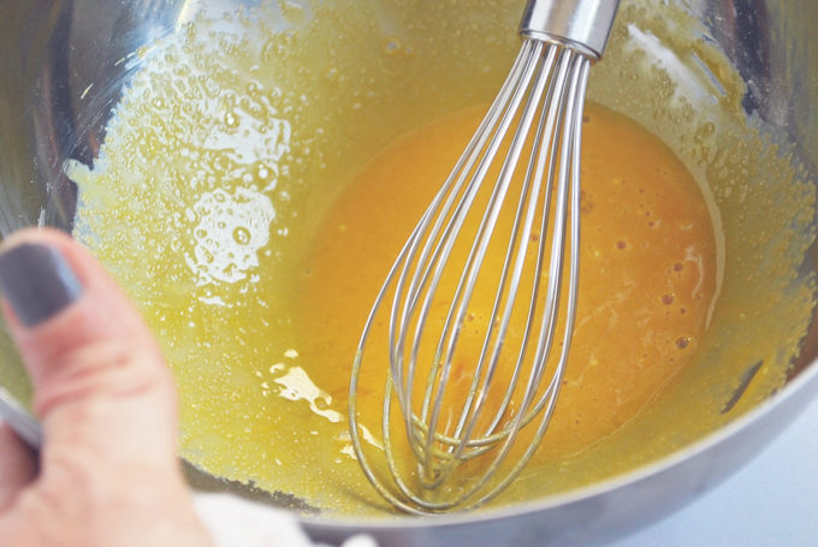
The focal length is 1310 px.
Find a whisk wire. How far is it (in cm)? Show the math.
Position in the image: (425, 273)
Opposite edges: (421, 511), (558, 46)
Size in the image = √((558 − 421)² + (511 − 46)²) = 485 px
True size ≈ 13.6 cm
Distance from the camera = focal length × true size ÷ size in the image = 1310 × 13.6 ÷ 485 = 36.7 cm
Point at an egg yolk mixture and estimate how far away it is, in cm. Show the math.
Position in the image: (615, 274)
Opposite edges: (304, 274), (712, 274)
Size in the image = 712 − 304 = 408 px
True size ≈ 12.4 cm
Distance from the camera = focal length × true size ÷ size in the image = 1310 × 12.4 ÷ 408 = 39.8 cm
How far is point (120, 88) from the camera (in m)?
0.39
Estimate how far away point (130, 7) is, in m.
0.40
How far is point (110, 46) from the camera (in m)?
0.39
